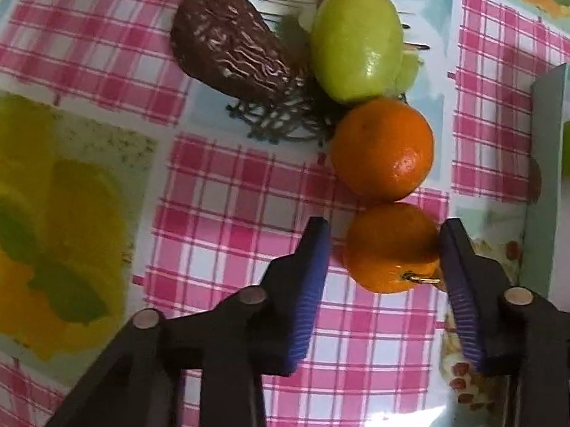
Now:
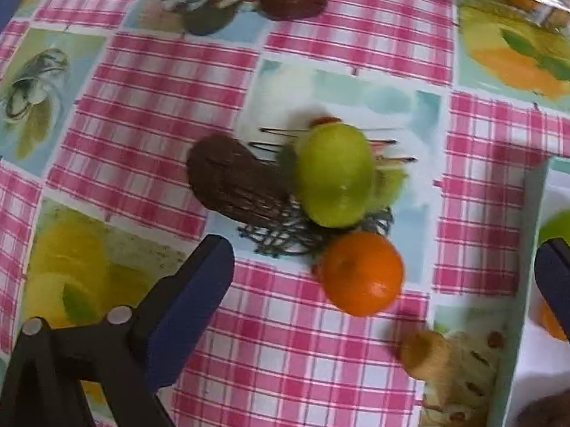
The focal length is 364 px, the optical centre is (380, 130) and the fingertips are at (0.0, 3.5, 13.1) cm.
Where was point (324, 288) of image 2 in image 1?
[335, 178]
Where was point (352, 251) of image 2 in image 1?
[379, 114]
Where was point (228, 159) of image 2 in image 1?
[231, 11]
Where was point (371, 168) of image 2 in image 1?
[399, 38]
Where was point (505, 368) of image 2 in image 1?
[536, 278]
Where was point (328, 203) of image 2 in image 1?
[353, 68]
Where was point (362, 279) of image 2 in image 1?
[392, 142]
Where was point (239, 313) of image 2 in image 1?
[227, 217]
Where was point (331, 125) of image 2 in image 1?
out of view
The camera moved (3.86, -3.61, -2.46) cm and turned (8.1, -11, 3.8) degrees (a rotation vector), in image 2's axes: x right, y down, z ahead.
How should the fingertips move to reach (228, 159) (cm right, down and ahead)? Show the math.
In image 1: (231, 11)
Lens distortion: too large to triangulate
Depth ≈ 15.8 cm
Right of the camera ≈ -7.1 cm
Down from the camera ≈ 1.3 cm
Offset = (right, down, depth) − fingertips = (-7.1, 1.3, 15.8) − (0.0, 3.5, 13.1) = (-7.1, -2.2, 2.7) cm
Would closing now pinch that exact spot? no
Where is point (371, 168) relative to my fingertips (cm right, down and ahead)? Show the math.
In image 1: (399, 38)
Lens distortion: small
With the camera's turn undone = (399, 38) rotated by (-8.1, 11, -3.8) degrees = (465, 86)
Shift in x = 465 − 371 = 94 px
Pixels from centre = 465 − 380 = 85 px
Depth = (focal length × move right − pixels from centre × move ahead) / shift = (364 × 3.86 − 85 × (-2.46)) / 94 = (1405.04 − (-209.1)) / 94 = 1614.14 / 94 = 17.2 cm
Right of the camera = (x − centre x) × depth / focal length = (371 − 380) × 17.2 / 364 = -0.4 cm
Down from the camera = (y − centre y) × depth / focal length = (168 − 130) × 17.2 / 364 = 1.8 cm
Offset = (right, down, depth) − fingertips = (-0.4, 1.8, 17.2) − (0.0, 3.5, 13.1) = (-0.4, -1.7, 4.1) cm
Would closing now pinch that exact spot? no
